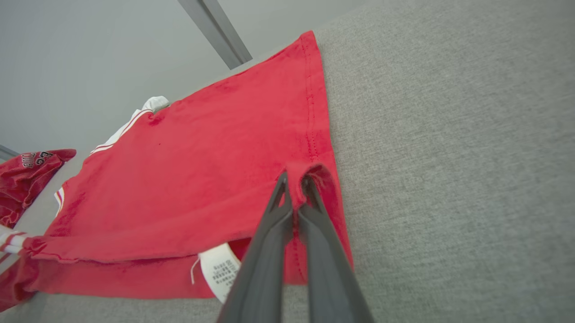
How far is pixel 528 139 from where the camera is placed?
0.364ft

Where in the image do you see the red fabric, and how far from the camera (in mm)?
(193,170), 208 mm

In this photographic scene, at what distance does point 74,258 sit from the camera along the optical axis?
19.1 cm

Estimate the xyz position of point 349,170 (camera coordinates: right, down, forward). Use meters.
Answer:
(0.041, 0.007, 0.145)

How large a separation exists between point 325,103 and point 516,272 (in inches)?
5.87

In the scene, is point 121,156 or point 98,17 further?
point 98,17

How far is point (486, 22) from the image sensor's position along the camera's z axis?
0.546 ft

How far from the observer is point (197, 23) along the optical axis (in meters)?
0.55

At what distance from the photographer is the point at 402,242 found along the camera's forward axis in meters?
0.11

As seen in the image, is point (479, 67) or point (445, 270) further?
point (479, 67)

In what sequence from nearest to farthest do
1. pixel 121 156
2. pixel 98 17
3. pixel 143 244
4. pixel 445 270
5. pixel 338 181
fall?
1. pixel 445 270
2. pixel 338 181
3. pixel 143 244
4. pixel 121 156
5. pixel 98 17

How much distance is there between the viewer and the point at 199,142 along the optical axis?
0.23 metres

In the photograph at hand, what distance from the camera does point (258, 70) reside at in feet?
0.86

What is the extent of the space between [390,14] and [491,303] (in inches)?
10.23

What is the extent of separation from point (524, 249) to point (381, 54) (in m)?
0.17

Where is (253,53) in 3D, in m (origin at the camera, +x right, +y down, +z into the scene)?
(-0.091, -0.298, 0.615)

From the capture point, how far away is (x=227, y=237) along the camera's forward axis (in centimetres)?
13.7

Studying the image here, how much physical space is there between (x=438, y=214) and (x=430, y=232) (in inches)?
0.42
